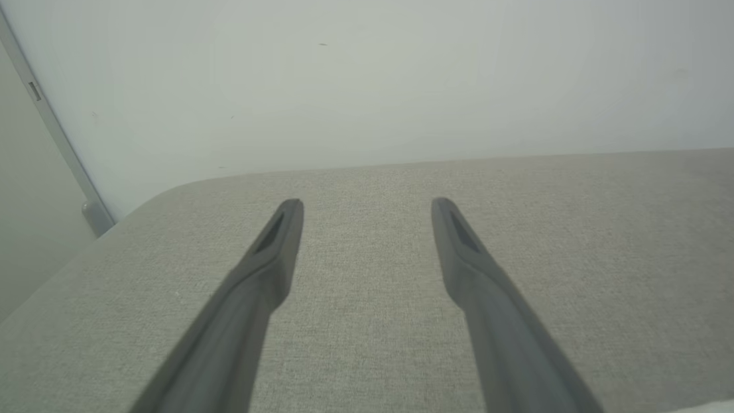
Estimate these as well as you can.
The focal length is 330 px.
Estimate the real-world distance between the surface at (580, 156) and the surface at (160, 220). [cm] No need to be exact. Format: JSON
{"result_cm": 58}

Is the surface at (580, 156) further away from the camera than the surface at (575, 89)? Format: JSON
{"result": false}

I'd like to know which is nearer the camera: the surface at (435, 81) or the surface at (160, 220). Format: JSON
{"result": "surface at (160, 220)"}

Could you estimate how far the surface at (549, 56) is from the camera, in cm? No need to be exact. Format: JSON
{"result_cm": 55}

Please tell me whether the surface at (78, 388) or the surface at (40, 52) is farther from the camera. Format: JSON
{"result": "surface at (40, 52)"}

